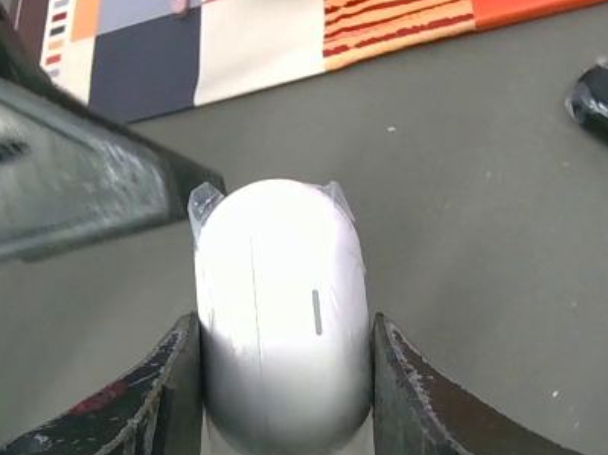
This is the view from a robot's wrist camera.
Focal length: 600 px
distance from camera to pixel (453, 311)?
Depth: 301 millimetres.

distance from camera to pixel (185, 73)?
Depth: 421 millimetres.

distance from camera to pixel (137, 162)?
Depth: 133 millimetres.

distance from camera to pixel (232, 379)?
Depth: 129 millimetres.

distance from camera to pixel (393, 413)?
Depth: 100 millimetres.

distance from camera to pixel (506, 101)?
Depth: 333 millimetres.

